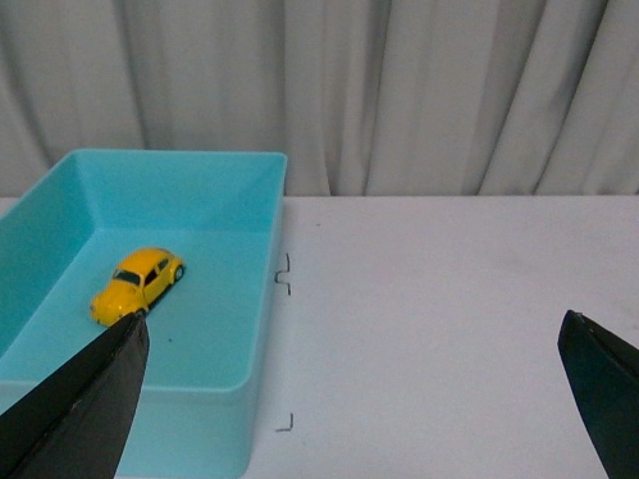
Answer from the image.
At its longest, the glossy yellow beetle toy car measures roughly 3.4 inches.
The distance separating the turquoise rectangular plastic bin seen at column 1, row 318 and the glossy yellow beetle toy car seen at column 147, row 272 is roughly 4.8 inches.
The width of the glossy yellow beetle toy car is 1.8 inches.
